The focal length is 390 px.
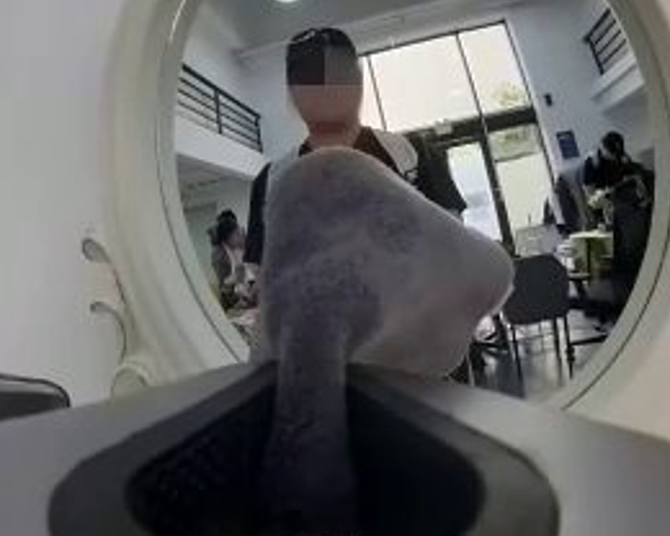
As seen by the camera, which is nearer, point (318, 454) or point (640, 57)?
point (318, 454)

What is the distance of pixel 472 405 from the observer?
3.51 inches

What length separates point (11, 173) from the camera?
15.79 inches

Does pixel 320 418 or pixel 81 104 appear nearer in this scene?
pixel 320 418

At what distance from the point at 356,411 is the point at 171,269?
0.272 m

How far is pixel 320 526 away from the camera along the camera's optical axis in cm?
10.5

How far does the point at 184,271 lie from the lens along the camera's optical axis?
33.8 cm

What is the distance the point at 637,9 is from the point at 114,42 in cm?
48.0

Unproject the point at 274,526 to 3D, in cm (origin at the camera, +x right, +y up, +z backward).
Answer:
(-1.6, -7.4, -10.6)

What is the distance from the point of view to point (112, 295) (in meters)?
0.335

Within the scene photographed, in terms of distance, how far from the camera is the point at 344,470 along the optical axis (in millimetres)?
104

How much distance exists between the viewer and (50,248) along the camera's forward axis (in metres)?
0.401

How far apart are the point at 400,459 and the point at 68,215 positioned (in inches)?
17.56

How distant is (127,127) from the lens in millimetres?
308

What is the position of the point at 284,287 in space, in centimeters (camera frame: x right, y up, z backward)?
(-1.4, -0.6, -11.1)

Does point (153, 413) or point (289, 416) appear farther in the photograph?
point (289, 416)

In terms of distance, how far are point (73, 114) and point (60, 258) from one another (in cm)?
16.9
